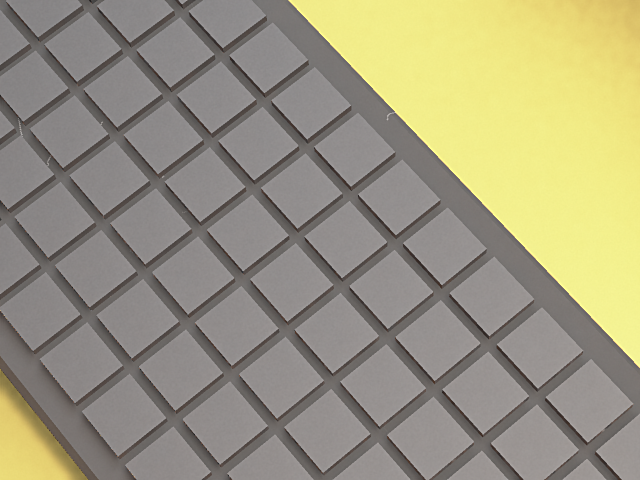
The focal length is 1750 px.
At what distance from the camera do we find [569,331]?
0.47 meters

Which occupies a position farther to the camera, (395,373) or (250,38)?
(250,38)

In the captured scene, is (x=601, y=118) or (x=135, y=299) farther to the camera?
(x=601, y=118)

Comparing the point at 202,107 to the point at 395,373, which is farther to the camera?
the point at 202,107

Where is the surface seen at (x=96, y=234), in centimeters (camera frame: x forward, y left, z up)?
(48.1, 6.1, 0.2)

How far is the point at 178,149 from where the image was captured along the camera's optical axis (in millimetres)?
489

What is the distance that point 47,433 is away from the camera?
1.569ft

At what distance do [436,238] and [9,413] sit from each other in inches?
4.97

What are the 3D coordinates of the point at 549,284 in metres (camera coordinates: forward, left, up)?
(0.471, -0.062, -0.012)

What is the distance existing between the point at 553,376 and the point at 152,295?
0.11 meters

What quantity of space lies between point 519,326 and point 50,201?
5.25 inches

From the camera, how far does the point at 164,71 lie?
0.50 meters

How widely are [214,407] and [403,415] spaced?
0.163 ft

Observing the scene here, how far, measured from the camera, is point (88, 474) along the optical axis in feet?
1.51

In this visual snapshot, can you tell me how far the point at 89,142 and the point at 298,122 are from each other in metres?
0.06

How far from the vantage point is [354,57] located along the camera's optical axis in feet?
1.69

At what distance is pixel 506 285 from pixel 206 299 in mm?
80

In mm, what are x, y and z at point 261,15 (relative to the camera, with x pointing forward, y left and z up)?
(503, 17, 64)

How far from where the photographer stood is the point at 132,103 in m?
0.49

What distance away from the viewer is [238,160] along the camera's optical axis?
487mm

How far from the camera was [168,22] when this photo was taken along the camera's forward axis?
50.8 cm
